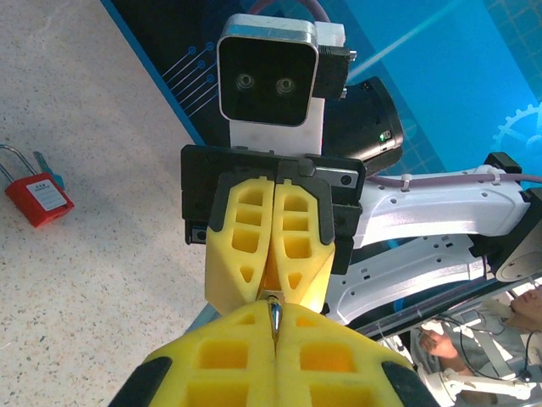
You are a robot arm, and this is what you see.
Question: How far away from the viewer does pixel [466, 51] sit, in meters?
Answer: 0.612 m

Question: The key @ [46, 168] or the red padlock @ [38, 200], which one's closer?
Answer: the red padlock

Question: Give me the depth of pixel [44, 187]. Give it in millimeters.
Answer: 327 mm

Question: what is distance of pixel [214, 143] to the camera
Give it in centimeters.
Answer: 77.5 cm

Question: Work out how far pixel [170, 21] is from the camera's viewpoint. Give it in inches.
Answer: 28.8 in

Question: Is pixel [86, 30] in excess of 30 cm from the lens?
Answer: yes

